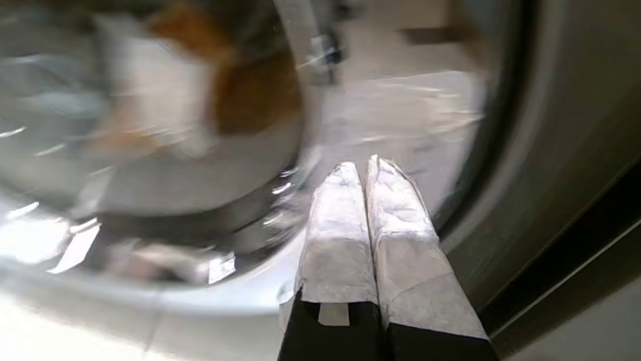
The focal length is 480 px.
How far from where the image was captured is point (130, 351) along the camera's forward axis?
0.699 metres

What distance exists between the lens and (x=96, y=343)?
707mm

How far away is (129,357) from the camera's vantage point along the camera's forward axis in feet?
2.303

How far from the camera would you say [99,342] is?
2.313ft

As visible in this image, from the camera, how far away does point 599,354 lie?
28.5cm

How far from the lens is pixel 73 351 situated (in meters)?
0.703
